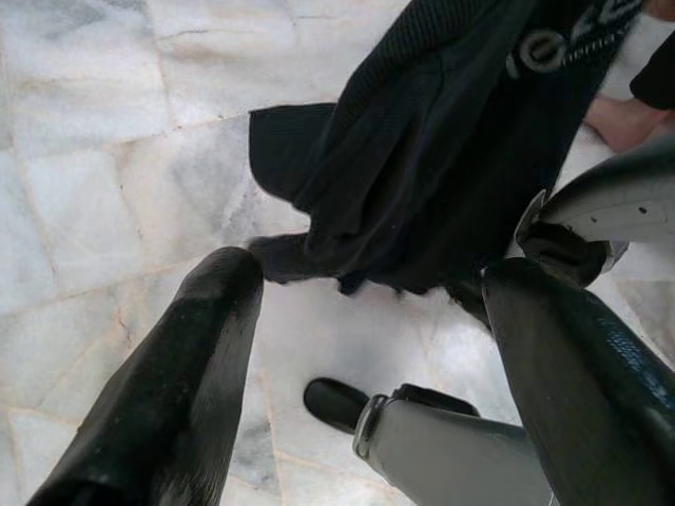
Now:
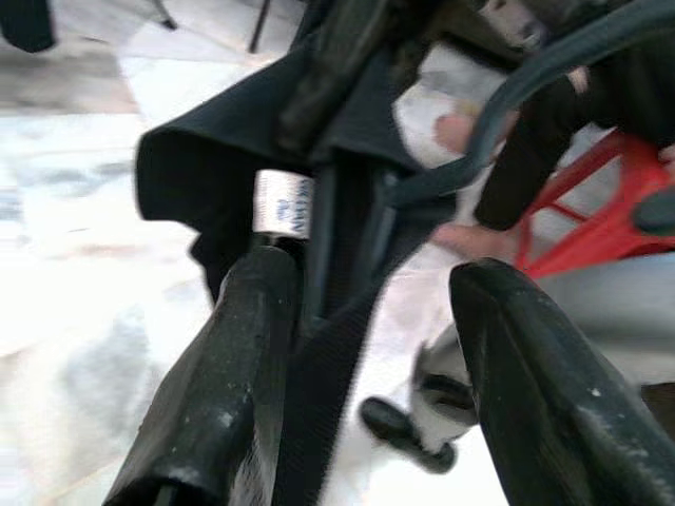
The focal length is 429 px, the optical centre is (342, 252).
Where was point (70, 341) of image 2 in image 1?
[180, 139]
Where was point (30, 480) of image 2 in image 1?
[142, 250]
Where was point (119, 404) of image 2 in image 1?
[218, 207]
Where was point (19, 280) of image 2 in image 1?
[140, 73]
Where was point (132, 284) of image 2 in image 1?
[241, 97]
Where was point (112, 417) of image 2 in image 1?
[211, 216]
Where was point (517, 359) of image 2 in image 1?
on the gripper
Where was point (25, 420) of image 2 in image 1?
[140, 200]
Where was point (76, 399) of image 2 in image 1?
[182, 193]
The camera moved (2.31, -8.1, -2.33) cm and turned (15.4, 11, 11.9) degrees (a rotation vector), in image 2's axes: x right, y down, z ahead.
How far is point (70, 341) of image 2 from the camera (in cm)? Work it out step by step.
Same point in image 1: (180, 139)
Lens distortion: small
Corrected for the turn = (180, 139) rotated by (-15.4, -11, -11.9) degrees = (73, 298)
Parallax in y = 298 - 341 = -43 px
Pixels from centre = 298 - 252 = 46 px
Depth = (focal length * move down - pixels from centre * move ahead) / parallax = (429 * (-8.1) - 46 * (-2.33)) / (-43) = (-3474.9 - (-107.18)) / (-43) = -3367.72 / (-43) = 78.3 cm
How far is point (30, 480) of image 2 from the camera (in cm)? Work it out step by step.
Same point in image 1: (142, 250)
Lens distortion: small
Corrected for the turn = (142, 250) rotated by (-15.4, -11, -11.9) degrees = (34, 434)
Parallax in y = 434 - 480 = -46 px
Pixels from centre = 434 - 252 = 182 px
Depth = (focal length * move down - pixels from centre * move ahead) / parallax = (429 * (-8.1) - 182 * (-2.33)) / (-46) = (-3474.9 - (-424.06)) / (-46) = -3050.84 / (-46) = 66.3 cm
